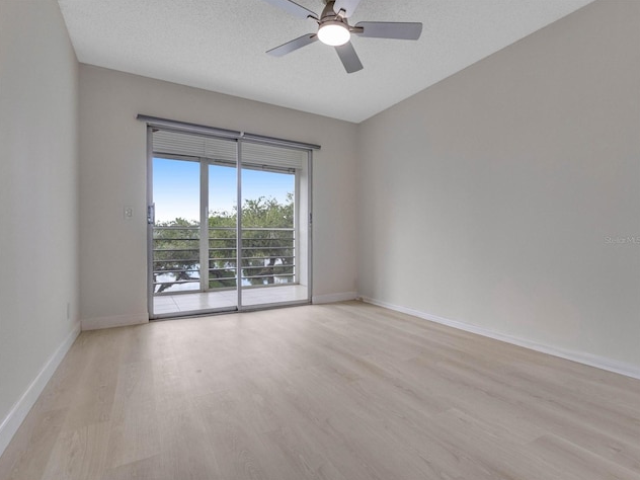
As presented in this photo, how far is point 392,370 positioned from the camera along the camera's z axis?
2.17 metres

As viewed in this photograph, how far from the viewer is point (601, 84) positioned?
7.29 feet

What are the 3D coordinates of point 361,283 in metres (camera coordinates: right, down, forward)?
(0.61, 0.64, 4.64)

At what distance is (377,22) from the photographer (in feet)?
6.94

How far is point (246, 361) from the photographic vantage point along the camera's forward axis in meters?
2.32

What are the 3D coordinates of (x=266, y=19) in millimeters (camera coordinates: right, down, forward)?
(-418, -1725, 2446)

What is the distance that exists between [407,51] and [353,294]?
314 cm

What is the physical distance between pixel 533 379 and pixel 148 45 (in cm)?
400

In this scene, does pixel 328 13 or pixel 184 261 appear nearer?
pixel 328 13

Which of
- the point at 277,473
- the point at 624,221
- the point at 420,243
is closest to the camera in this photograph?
the point at 277,473

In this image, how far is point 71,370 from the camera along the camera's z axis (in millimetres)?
2159

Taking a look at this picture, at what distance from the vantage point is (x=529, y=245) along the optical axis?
103 inches

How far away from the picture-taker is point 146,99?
10.9ft

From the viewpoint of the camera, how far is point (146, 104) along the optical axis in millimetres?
3332

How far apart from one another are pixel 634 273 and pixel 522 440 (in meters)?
1.51

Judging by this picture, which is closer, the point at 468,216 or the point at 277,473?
the point at 277,473

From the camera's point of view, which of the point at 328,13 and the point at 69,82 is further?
the point at 69,82

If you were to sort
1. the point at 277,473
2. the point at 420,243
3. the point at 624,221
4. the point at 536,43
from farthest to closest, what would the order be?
the point at 420,243 > the point at 536,43 > the point at 624,221 > the point at 277,473

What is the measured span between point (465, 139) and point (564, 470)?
2.75 meters

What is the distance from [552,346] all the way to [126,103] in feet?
14.9

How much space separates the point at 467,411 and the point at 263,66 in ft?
10.8

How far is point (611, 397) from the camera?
5.94ft

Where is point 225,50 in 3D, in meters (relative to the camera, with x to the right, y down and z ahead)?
(-0.86, -1.72, 2.84)
